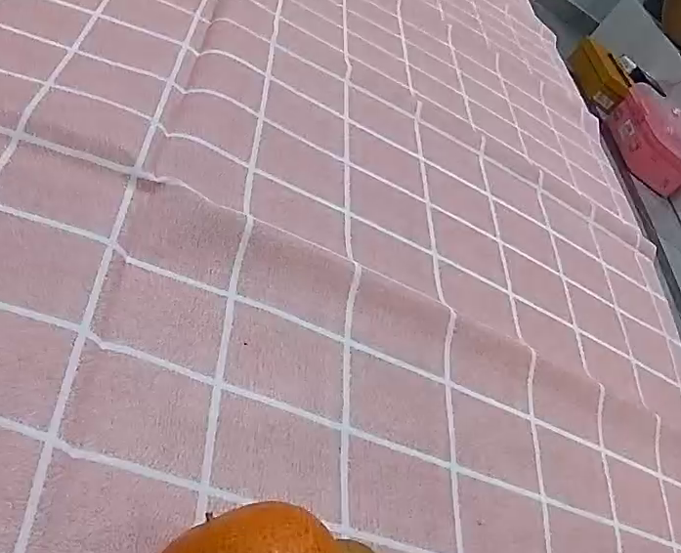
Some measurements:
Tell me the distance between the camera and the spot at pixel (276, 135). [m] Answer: Roughly 0.331 m
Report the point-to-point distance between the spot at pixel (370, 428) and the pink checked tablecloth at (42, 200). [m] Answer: Roughly 0.137 m
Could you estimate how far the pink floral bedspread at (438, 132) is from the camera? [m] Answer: I can't find the pink floral bedspread in this picture.
